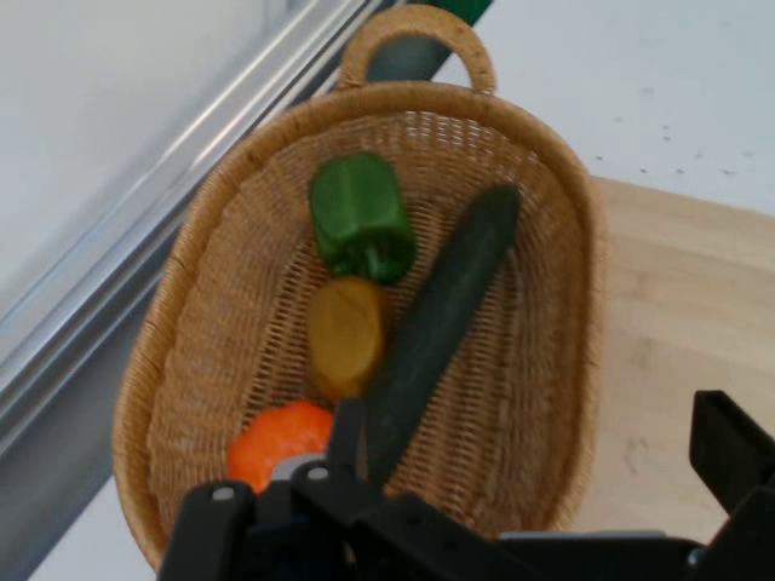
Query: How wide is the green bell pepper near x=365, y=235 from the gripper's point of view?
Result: 0.060 m.
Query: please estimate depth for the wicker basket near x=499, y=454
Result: 0.441 m.
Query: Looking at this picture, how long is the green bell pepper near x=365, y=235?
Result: 0.085 m.
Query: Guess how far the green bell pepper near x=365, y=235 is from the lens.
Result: 0.464 m.
